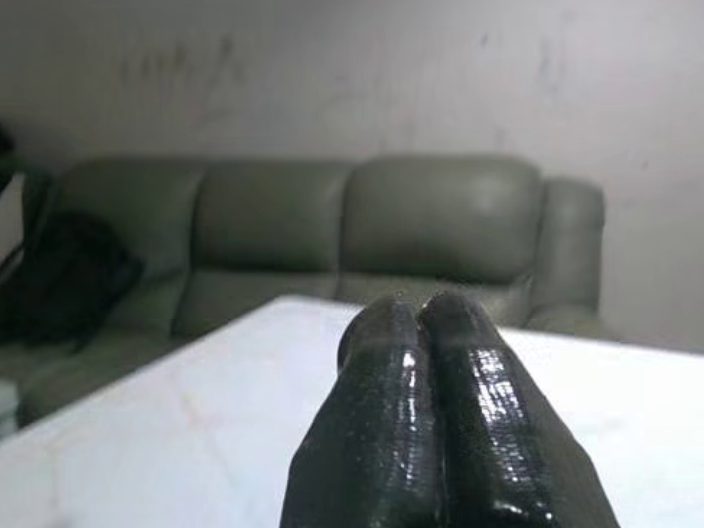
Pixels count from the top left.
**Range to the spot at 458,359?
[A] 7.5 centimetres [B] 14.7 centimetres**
A

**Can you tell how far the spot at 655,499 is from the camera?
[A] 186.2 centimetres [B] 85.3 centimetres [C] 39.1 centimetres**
C

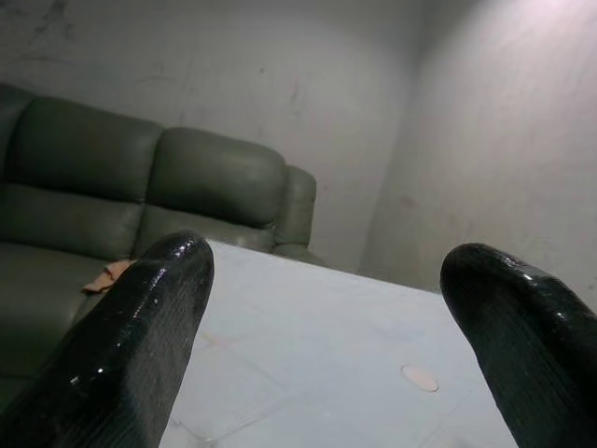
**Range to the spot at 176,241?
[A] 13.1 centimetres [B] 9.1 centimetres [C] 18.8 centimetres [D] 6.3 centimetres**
B

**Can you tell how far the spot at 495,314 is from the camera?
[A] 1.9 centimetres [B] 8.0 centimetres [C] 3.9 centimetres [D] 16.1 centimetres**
B

